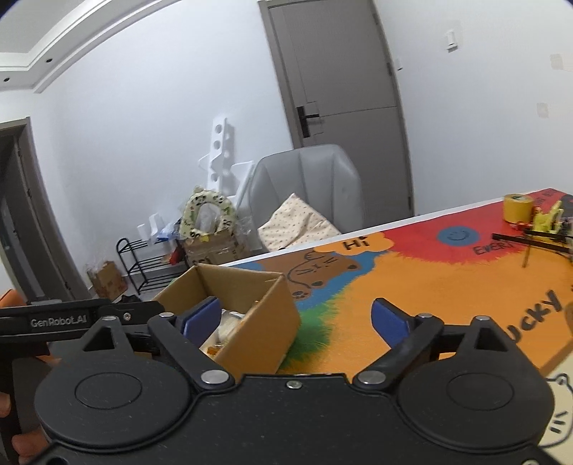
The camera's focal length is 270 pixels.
farther from camera (the box located at (258, 315) vs the point at (104, 101))	the point at (104, 101)
which farther the point at (350, 52) or the yellow tape roll located at (518, 207)	the point at (350, 52)
the point at (433, 42) distance from viewpoint	103 cm
